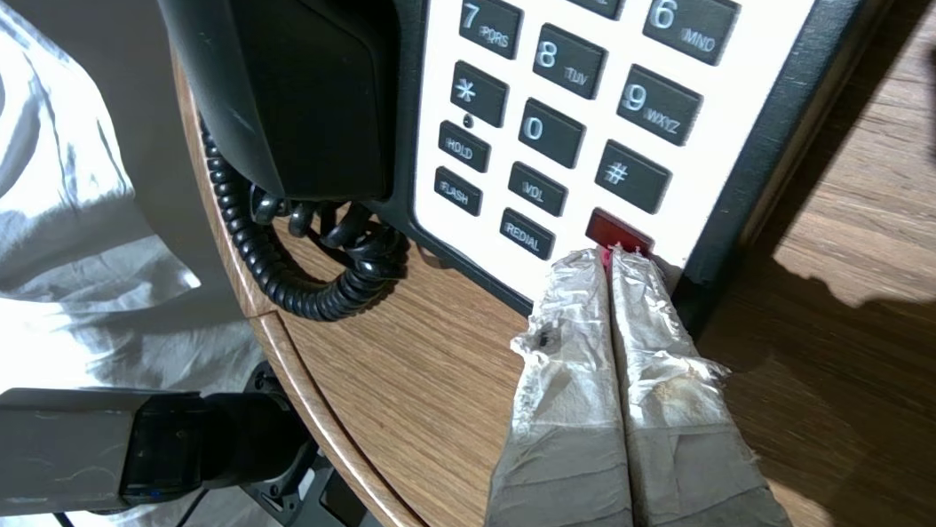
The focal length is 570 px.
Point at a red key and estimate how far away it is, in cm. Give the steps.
Position in the image: (617, 229)
Opposite edges: (589, 220), (649, 256)
Apparent size = √((649 − 589)² + (256 − 220)²) = 70 px
True size ≈ 1.5 cm
Distance = focal length × true size ÷ apparent size = 570 × 1.5 ÷ 70 = 12.2 cm
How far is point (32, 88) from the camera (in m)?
0.42
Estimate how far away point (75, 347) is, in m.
0.52
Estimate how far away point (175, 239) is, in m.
0.50
